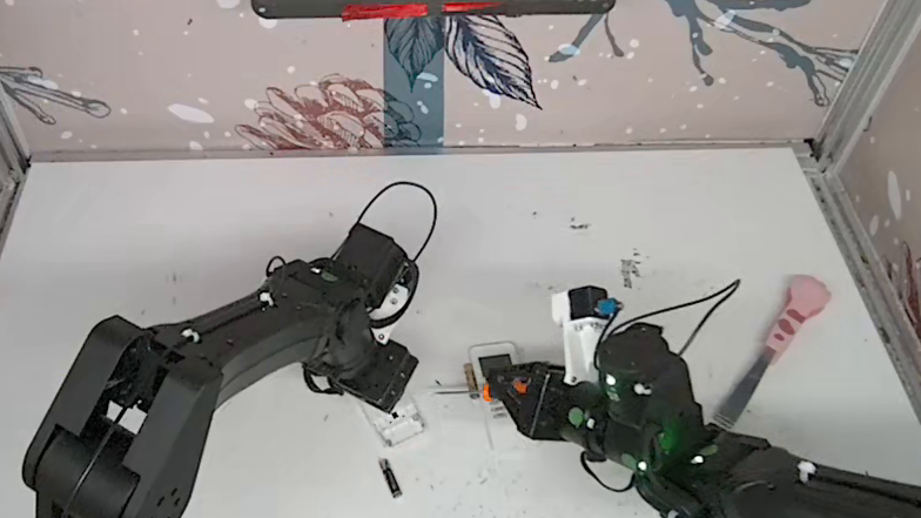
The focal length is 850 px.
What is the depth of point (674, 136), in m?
1.268
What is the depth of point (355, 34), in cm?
114.7
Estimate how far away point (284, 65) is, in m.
1.181
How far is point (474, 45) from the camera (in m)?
1.160
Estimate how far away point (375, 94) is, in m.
1.212
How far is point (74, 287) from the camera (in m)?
1.093
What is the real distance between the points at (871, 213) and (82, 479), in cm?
111.2
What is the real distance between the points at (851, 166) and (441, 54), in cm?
63.5
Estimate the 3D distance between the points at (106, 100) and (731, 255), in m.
0.882
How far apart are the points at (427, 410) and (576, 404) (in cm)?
24.5
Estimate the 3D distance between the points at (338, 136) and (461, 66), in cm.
21.1
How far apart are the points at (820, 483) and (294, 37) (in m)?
0.828
